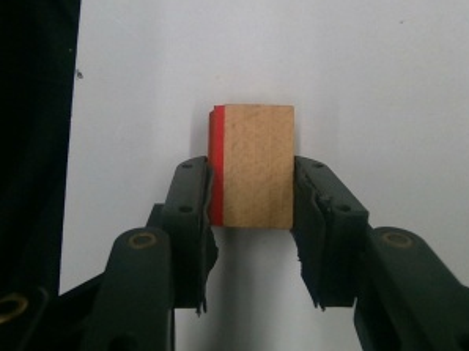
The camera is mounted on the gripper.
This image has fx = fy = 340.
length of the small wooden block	3 cm
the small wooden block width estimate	2 cm
